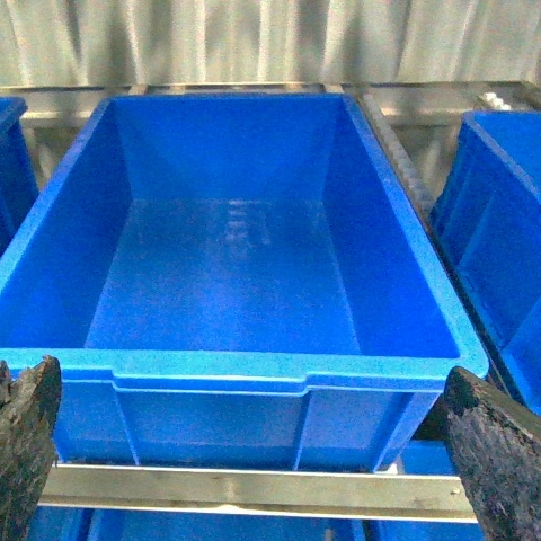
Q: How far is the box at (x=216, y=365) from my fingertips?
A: ~182 millimeters.
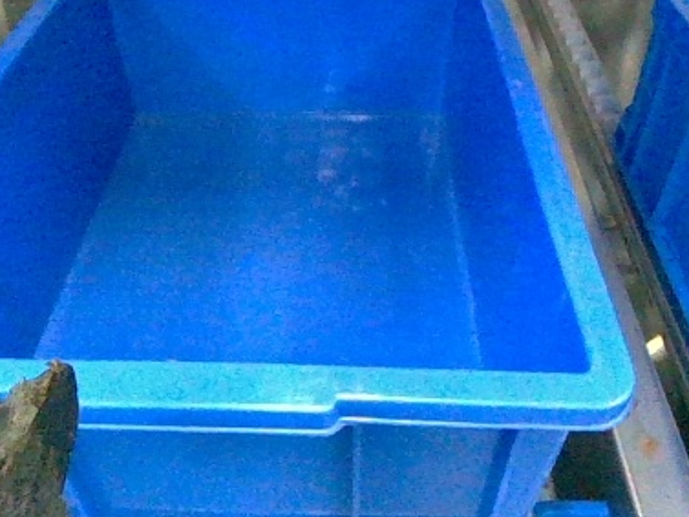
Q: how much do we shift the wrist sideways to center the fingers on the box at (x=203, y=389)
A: Left: 56 millimeters.
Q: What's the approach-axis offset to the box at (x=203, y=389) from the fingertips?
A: ~132 millimeters.
